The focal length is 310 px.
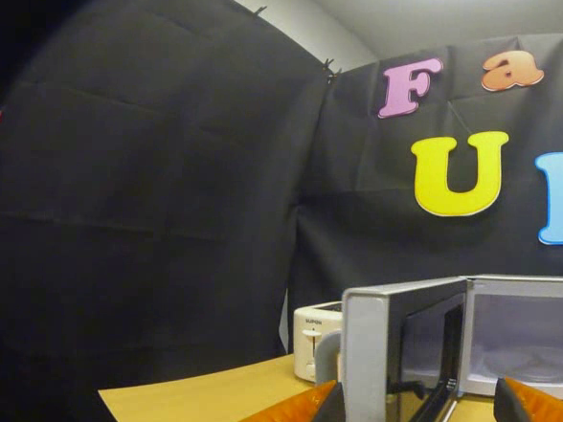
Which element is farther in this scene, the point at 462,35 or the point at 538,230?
the point at 462,35

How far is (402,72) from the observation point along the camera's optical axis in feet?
3.686

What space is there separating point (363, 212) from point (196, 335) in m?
0.688

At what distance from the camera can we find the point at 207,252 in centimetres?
94.5

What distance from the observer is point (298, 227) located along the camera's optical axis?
3.855ft

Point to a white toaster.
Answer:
(310, 337)

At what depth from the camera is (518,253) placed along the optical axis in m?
0.605

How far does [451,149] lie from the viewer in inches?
33.11

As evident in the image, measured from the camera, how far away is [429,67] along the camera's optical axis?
1.038 metres

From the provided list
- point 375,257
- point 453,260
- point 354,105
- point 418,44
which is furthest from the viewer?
point 418,44

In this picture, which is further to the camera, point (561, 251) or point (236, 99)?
point (236, 99)

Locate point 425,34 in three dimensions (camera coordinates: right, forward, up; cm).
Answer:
(88.6, 195.1, 166.1)

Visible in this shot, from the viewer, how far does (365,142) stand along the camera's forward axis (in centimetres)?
109.8

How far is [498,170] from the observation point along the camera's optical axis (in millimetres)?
708

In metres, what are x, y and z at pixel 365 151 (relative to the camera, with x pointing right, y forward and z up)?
(0.282, 1.080, 0.246)

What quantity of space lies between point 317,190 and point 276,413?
108.2 cm

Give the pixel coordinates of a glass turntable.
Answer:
(543, 366)

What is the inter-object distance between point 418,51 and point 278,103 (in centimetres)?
64.0

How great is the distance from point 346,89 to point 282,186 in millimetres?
585
